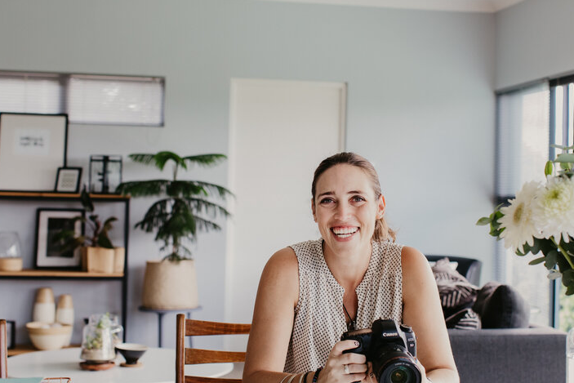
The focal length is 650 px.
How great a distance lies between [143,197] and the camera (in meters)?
4.51

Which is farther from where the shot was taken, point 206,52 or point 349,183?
point 206,52

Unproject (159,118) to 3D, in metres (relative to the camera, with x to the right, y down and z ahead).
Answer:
(-0.91, -0.53, 4.64)

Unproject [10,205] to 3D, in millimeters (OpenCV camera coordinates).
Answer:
(-1911, 96, 4440)

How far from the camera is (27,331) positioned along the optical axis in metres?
4.40

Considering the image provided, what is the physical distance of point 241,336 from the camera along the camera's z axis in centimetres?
455

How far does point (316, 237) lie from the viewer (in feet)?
15.9

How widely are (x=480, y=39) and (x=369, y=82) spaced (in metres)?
0.94

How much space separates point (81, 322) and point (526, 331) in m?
2.97

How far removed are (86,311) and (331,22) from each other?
2.72m

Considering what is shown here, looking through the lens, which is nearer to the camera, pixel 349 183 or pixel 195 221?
pixel 349 183

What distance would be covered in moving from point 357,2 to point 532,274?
7.61ft

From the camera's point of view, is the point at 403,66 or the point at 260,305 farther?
the point at 403,66

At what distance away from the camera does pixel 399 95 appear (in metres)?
4.86

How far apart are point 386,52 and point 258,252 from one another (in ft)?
5.79

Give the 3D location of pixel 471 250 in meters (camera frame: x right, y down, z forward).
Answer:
(1.39, 0.44, 4.90)

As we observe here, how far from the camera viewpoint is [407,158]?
15.9 ft

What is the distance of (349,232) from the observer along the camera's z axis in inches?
61.1

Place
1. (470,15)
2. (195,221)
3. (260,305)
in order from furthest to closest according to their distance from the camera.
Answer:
(470,15) > (195,221) > (260,305)

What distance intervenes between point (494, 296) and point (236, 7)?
9.35ft

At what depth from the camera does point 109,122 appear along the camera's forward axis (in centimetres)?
458

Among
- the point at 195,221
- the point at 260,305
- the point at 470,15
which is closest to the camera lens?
the point at 260,305

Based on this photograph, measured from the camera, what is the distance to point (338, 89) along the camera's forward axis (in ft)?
15.9
